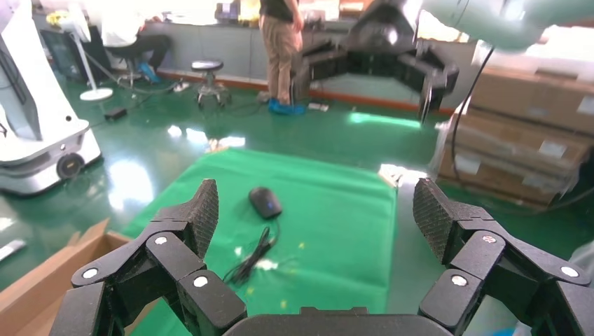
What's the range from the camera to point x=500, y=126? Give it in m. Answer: About 1.640 metres
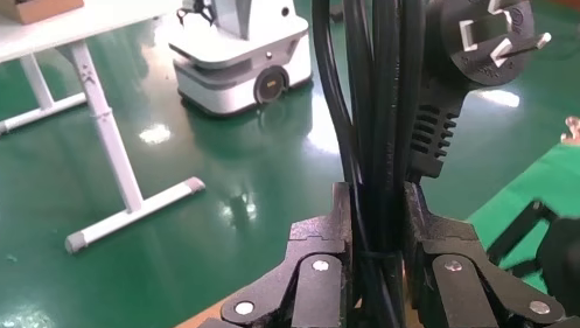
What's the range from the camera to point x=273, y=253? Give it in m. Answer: About 1.641 metres
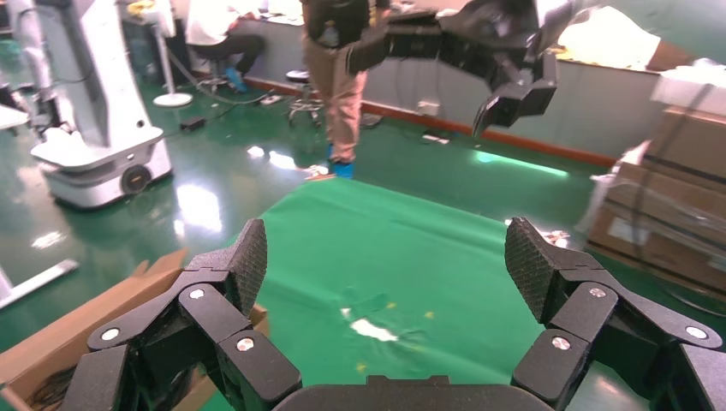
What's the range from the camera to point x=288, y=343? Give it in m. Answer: About 0.538 metres
